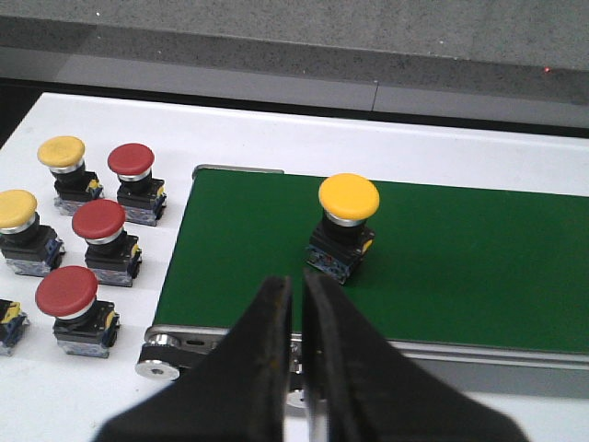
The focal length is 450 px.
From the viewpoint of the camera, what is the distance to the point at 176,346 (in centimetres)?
28.7

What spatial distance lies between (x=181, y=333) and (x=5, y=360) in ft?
0.508

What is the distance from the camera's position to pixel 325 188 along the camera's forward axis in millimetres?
287

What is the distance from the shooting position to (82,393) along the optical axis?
326mm

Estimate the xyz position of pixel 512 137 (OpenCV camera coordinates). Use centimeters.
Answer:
(26.7, -7.8, 56.1)

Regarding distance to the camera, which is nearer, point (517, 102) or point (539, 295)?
point (539, 295)

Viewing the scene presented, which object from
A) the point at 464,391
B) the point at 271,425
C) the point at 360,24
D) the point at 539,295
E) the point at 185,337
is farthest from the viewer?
the point at 360,24

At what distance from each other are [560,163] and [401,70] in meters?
0.217

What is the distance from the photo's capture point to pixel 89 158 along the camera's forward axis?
491mm

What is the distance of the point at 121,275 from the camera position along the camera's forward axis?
1.229 ft

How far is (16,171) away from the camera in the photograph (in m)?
0.472

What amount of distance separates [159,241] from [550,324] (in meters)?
0.324

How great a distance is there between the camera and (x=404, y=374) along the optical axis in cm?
7.0

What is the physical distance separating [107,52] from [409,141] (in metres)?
0.370

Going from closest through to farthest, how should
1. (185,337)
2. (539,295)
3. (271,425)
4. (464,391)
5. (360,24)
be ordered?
(271,425)
(185,337)
(539,295)
(464,391)
(360,24)

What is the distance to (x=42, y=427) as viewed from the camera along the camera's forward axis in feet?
1.015

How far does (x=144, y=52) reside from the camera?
20.55 inches

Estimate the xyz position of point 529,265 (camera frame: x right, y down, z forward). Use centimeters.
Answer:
(17.7, 4.9, 34.3)

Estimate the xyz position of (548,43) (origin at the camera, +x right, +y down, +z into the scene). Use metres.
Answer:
(0.296, -0.183, 0.531)

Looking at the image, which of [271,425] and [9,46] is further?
[9,46]

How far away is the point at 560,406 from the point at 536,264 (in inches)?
4.22

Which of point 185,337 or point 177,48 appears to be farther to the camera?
point 177,48

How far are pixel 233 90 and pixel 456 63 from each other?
0.261 meters
